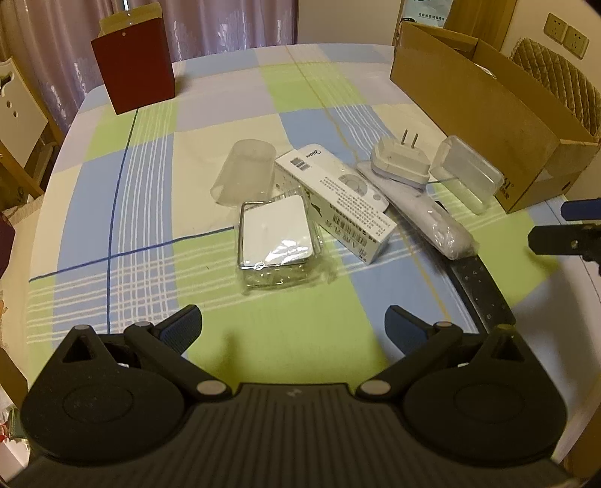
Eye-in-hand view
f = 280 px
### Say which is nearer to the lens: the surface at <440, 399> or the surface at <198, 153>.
surface at <440, 399>

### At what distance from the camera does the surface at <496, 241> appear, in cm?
26.1

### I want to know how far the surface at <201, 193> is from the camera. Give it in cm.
27.9

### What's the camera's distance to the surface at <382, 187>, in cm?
26.7

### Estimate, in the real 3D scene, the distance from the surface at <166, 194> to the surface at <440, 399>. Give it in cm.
29.6

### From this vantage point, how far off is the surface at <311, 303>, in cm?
22.2

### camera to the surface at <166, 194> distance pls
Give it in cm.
27.7

